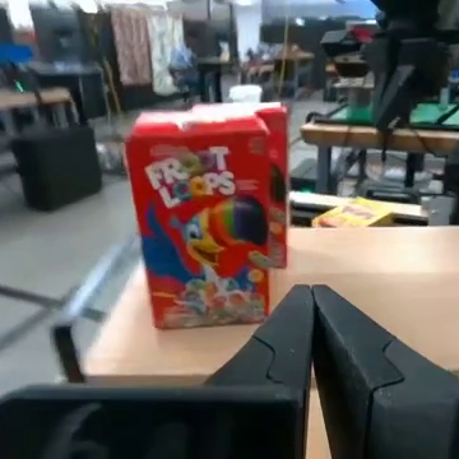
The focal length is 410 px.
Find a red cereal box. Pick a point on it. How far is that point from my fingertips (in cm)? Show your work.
Where the fingertips would meet: pixel (315, 304), depth ≈ 11.0 cm
Red cereal box: pixel (195, 153), depth ≈ 21.0 cm
Ahead = object depth − fingertip depth = 21.0 − 11.0 = 10.0 cm
Right of the fingertips ≈ -5.1 cm
Down from the fingertips ≈ -5.9 cm
Straight-line distance = √(ahead² + right² + down²) = √(10.0² + (-5.1)² + (-5.9)²) = 12.7 cm
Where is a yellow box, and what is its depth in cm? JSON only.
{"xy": [364, 212], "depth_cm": 74.6}
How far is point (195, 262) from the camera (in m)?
0.233
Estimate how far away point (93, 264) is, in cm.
235.3
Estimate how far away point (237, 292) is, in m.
0.245
